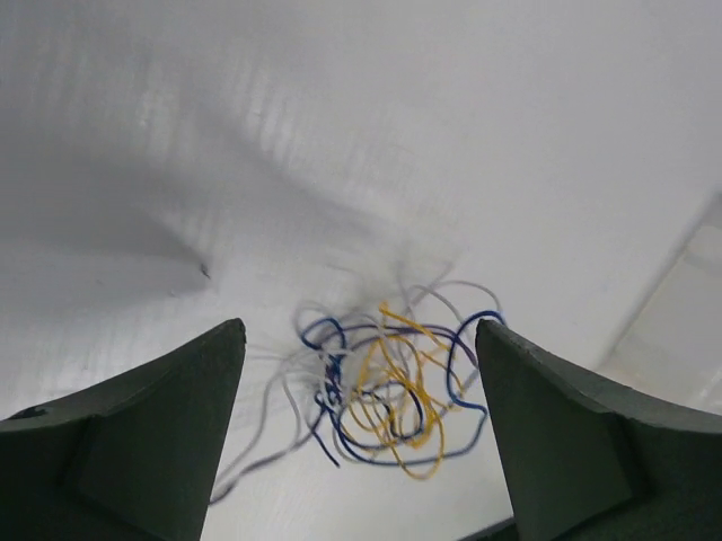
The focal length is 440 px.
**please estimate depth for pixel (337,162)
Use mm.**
I'd estimate 160 mm.

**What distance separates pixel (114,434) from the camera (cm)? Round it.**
I'd say 7 cm.

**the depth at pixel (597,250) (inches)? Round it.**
12 in from the camera.

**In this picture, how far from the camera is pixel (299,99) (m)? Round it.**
Pixel (299,99) sits about 0.14 m away.

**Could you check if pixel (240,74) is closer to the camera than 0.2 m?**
Yes.

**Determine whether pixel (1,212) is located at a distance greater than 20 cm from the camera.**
No.

